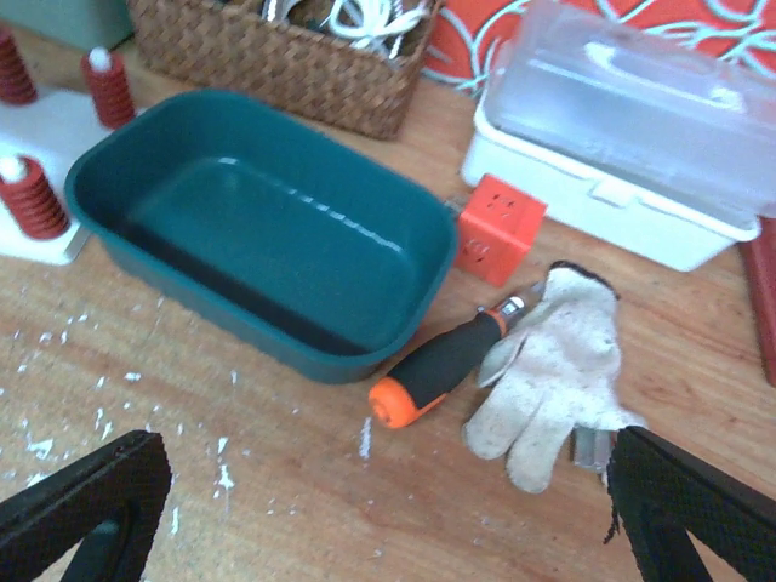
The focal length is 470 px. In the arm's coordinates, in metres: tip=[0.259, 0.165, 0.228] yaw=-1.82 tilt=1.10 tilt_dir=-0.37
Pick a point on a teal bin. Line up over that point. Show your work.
Teal bin: pixel (300, 245)
Where the gripper would land: (307, 558)
Gap right in the image ≈ -0.029 m
Gap up in the image ≈ 0.219 m
Image right, in the arm's axes = (cos(yaw), sin(yaw)) = (cos(-1.82), sin(-1.82)) = (-0.247, -0.969)
Image up, in the arm's axes = (-sin(yaw), cos(yaw)) = (0.969, -0.247)
Move = gap right · image right + gap up · image up = -0.029 · (-0.247, -0.969) + 0.219 · (0.969, -0.247) = (0.219, -0.026) m
New position = tip + move = (0.259, 0.165) + (0.219, -0.026) = (0.478, 0.139) m
Length of the move = √(0.219² + (-0.026)²) = 0.221 m
Already lined up (within 0.02 m)? 0.221 ≥ 0.02, so no
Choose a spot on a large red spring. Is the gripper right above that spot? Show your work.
Large red spring: pixel (28, 197)
Where the gripper would land: (307, 558)
Gap right in the image ≈ -0.197 m
Gap up in the image ≈ 0.184 m
Image right, in the arm's axes = (cos(yaw), sin(yaw)) = (cos(-1.82), sin(-1.82)) = (-0.247, -0.969)
Image up, in the arm's axes = (-sin(yaw), cos(yaw)) = (0.969, -0.247)
Move = gap right · image right + gap up · image up = -0.197 · (-0.247, -0.969) + 0.184 · (0.969, -0.247) = (0.227, 0.145) m
New position = tip + move = (0.259, 0.165) + (0.227, 0.145) = (0.486, 0.310) m
Length of the move = √(0.227² + 0.145²) = 0.269 m
Lined up (within 0.02 m)? 0.269 ≥ 0.02, so no
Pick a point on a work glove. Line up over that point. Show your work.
Work glove: pixel (553, 370)
Where the gripper would land: (307, 558)
Gap right in the image ≈ 0.156 m
Gap up in the image ≈ 0.116 m
Image right, in the arm's axes = (cos(yaw), sin(yaw)) = (cos(-1.82), sin(-1.82)) = (-0.247, -0.969)
Image up, in the arm's axes = (-sin(yaw), cos(yaw)) = (0.969, -0.247)
Move = gap right · image right + gap up · image up = 0.156 · (-0.247, -0.969) + 0.116 · (0.969, -0.247) = (0.074, -0.180) m
New position = tip + move = (0.259, 0.165) + (0.074, -0.180) = (0.333, -0.015) m
Length of the move = √(0.074² + (-0.180)²) = 0.195 m
Already lined up (within 0.02 m)? 0.195 ≥ 0.02, so no
